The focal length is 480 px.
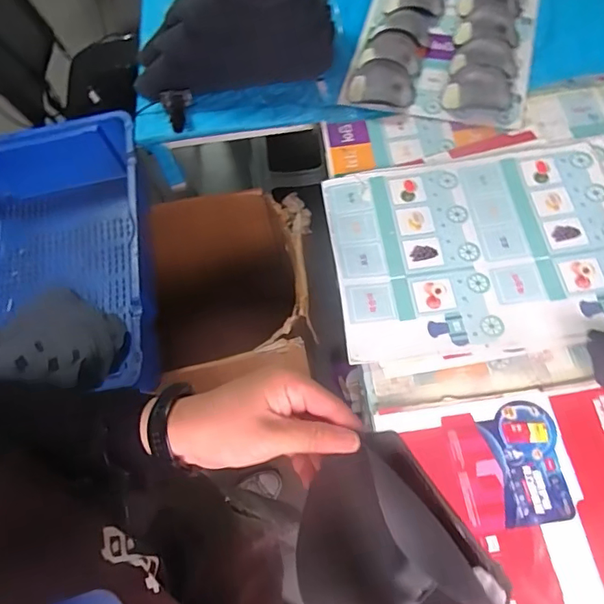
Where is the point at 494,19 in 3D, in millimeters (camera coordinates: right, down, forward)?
(458, -672, 1146)

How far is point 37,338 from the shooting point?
1036 mm

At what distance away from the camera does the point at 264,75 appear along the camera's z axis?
1199mm

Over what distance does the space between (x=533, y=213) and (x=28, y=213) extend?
120.8 cm

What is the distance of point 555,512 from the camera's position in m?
0.696

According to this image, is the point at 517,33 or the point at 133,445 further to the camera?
the point at 517,33

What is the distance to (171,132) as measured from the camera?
108.8 cm

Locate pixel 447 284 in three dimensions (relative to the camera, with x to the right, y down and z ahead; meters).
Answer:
(0.262, -0.031, 0.866)

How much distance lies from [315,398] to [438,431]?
0.467 metres

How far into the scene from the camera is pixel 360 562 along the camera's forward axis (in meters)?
0.315

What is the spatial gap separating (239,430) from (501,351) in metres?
0.607

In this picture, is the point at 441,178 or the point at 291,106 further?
the point at 291,106

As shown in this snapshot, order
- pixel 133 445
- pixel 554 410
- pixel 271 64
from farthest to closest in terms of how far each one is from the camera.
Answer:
pixel 271 64
pixel 554 410
pixel 133 445

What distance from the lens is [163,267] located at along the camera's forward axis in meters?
1.347

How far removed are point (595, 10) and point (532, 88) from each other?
0.409 meters

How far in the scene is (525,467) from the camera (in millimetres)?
720

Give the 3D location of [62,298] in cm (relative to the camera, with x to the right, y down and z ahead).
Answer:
(-55.0, -0.8, 110.6)

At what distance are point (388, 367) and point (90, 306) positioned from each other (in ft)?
2.273

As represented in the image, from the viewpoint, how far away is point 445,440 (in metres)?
0.749

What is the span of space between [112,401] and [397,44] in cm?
108.5

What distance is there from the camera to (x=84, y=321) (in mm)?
1060

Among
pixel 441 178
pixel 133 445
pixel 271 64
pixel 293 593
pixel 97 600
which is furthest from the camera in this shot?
pixel 293 593
